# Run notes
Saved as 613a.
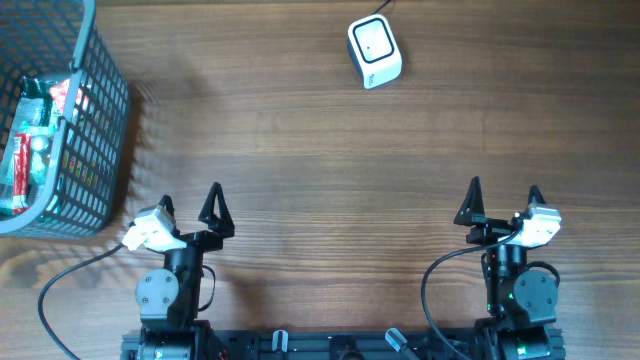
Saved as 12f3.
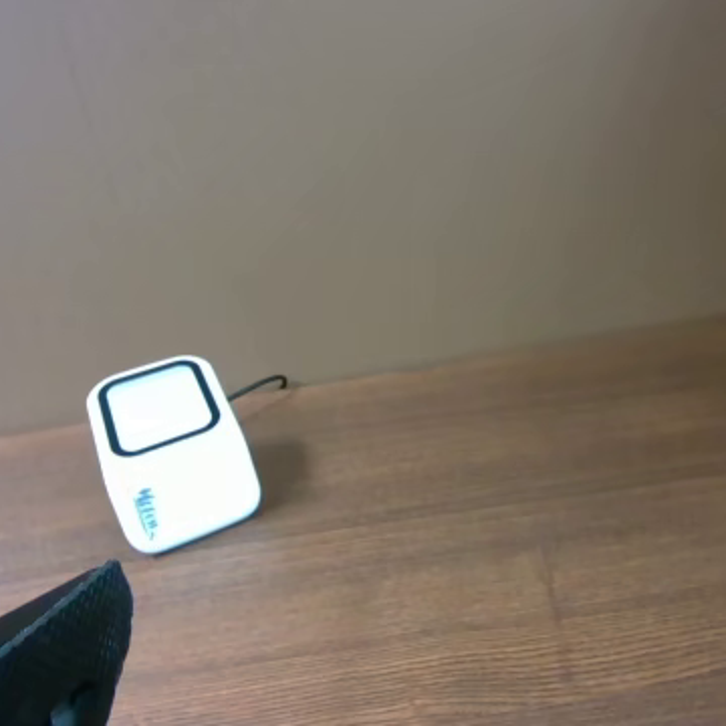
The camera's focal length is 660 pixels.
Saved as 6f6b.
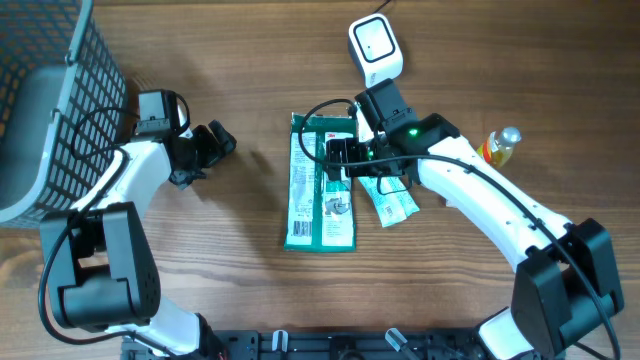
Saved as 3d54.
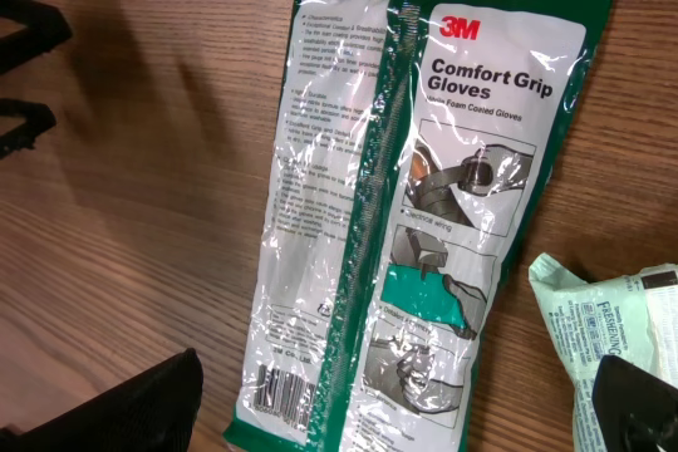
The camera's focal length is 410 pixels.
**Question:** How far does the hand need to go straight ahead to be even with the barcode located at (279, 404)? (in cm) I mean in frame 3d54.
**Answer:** 9.5

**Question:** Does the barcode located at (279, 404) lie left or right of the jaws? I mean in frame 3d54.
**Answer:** left

